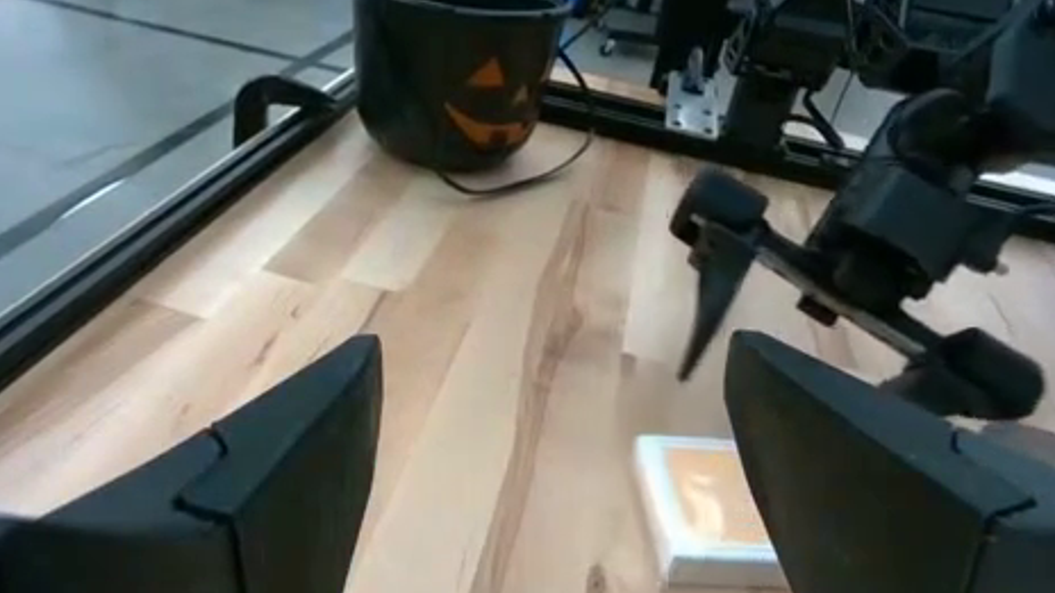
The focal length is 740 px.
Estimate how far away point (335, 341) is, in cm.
39.6
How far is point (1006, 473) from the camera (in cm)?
6.4
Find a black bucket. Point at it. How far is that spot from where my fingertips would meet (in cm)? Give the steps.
Where the fingertips would meet: pixel (561, 362), depth ≈ 11.0 cm
Black bucket: pixel (458, 21), depth ≈ 50.4 cm
Forward = object depth - fingertip depth = 50.4 - 11.0 = 39.4 cm
Right of the fingertips ≈ -3.4 cm
Down from the fingertips ≈ -16.4 cm
Total distance = √(forward² + right² + down²) = √(39.4² + (-3.4)² + (-16.4)²) = 42.8 cm
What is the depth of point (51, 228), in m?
1.824
